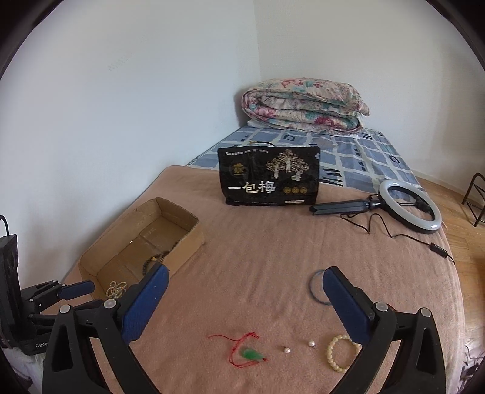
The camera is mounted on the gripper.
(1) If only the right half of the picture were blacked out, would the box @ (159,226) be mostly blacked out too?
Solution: no
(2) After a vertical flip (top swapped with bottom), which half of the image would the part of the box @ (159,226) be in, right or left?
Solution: left
